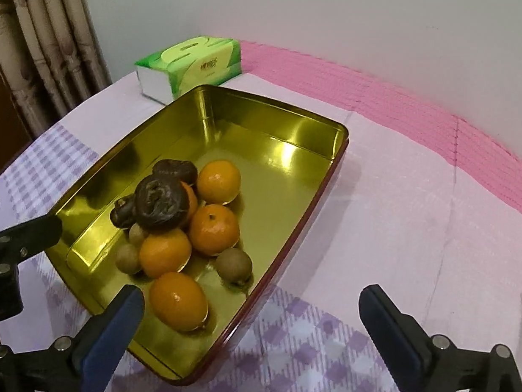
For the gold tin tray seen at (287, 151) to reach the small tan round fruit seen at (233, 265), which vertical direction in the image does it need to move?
down

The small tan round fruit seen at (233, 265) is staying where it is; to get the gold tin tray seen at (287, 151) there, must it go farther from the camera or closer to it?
closer

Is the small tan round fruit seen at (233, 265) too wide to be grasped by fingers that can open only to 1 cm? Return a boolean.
true

